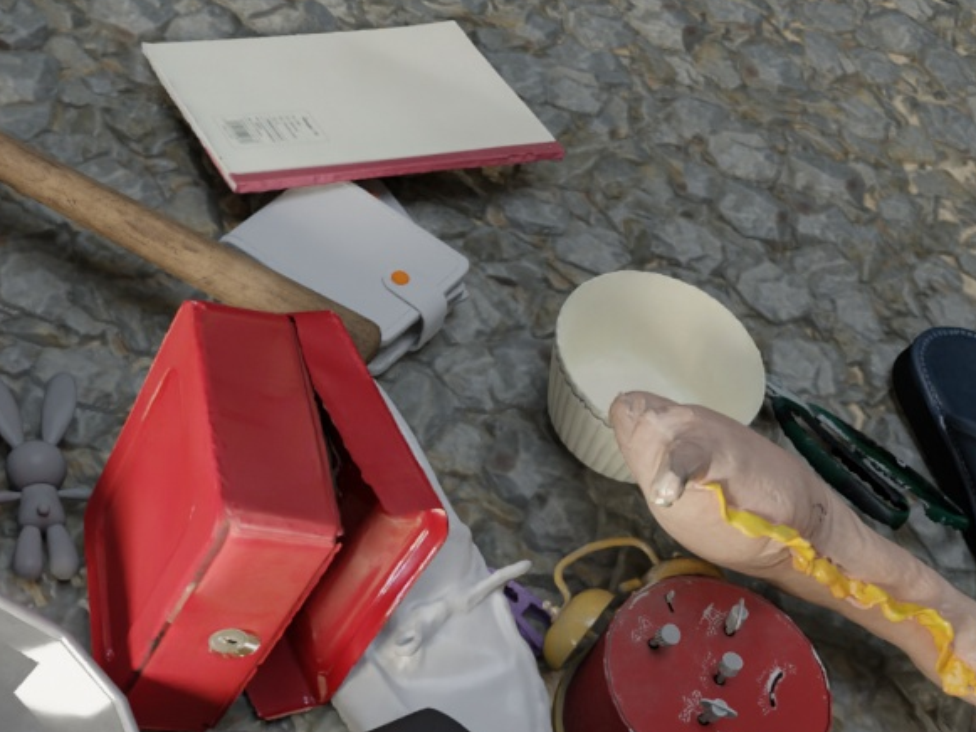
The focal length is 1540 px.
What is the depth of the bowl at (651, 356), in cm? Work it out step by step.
Edges: (548, 378), (766, 378)
True span ≈ 11.7 cm
Span in pixels = 766 - 548 = 218 px
Distance from the camera = focal length · true span / span in pixels = 1540 · 11.7 / 218 = 82.7 cm
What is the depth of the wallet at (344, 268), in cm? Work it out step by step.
Edges: (278, 196), (435, 336)
True span ≈ 11.5 cm
Span in pixels = √((435 - 278)² + (336 - 196)²) = 210 px
Distance from the camera = focal length · true span / span in pixels = 1540 · 11.5 / 210 = 84.3 cm
